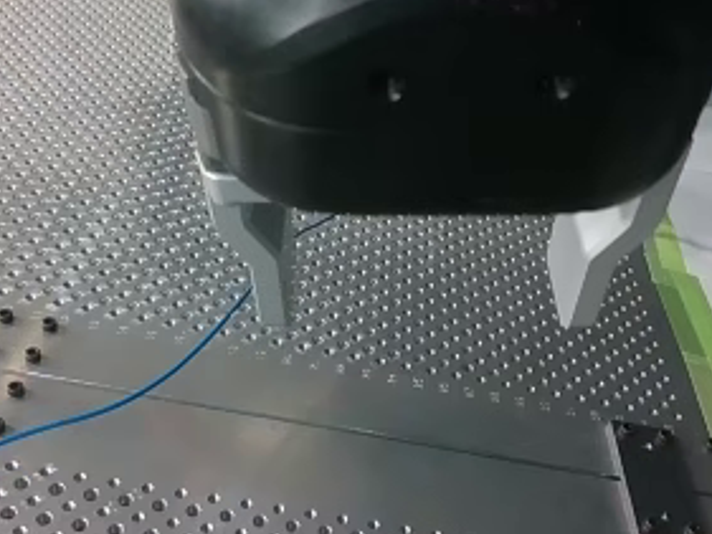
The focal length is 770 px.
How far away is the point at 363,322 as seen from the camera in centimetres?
61.3

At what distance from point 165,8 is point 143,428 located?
647mm

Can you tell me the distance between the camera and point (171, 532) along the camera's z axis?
44.6 cm

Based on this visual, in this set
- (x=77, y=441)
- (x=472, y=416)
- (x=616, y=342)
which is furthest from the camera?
(x=616, y=342)

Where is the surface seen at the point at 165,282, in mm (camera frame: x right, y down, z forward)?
(-148, 12, 601)

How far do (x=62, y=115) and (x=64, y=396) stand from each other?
0.347 metres

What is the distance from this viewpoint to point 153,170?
2.326 feet

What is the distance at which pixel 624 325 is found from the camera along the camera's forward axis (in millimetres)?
677

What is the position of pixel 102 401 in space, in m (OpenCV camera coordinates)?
(-0.166, 0.088, 0.505)

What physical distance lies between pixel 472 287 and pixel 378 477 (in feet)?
0.746

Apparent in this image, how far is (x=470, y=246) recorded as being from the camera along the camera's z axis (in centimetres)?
72.1

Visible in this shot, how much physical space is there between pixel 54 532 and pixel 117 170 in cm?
35.8

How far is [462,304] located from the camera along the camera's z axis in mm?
655

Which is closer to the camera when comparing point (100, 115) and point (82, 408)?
point (82, 408)

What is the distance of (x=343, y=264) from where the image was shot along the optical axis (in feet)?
2.178

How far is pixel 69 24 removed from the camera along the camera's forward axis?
0.888 meters

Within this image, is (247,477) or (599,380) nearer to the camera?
(247,477)
